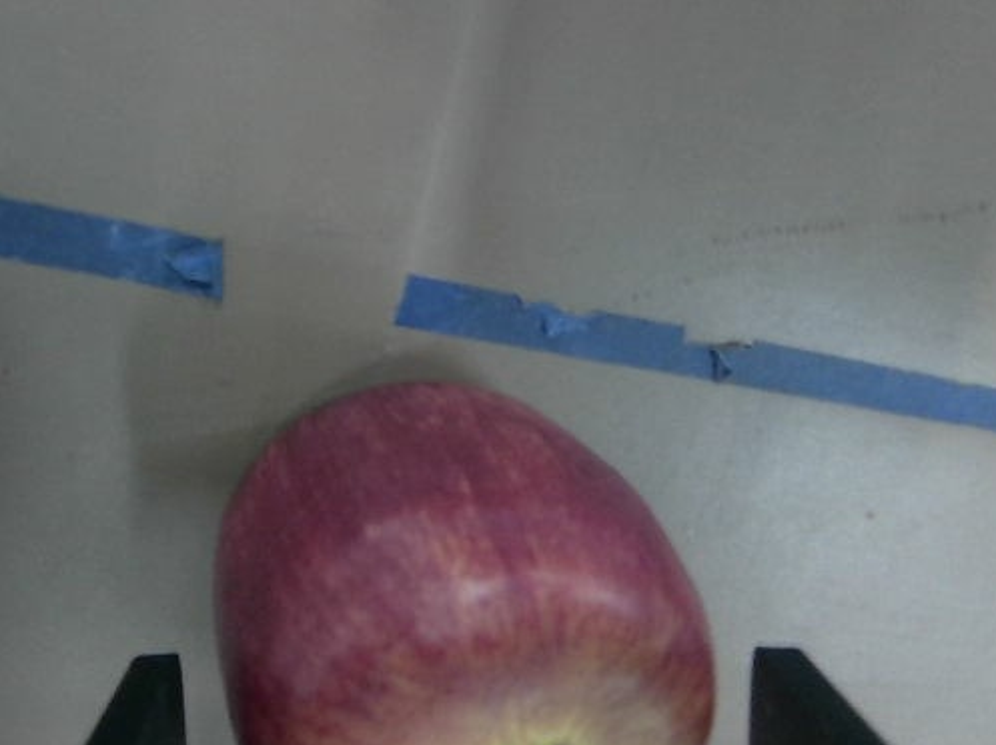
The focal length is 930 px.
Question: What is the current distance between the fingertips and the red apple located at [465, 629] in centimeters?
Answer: 3.8

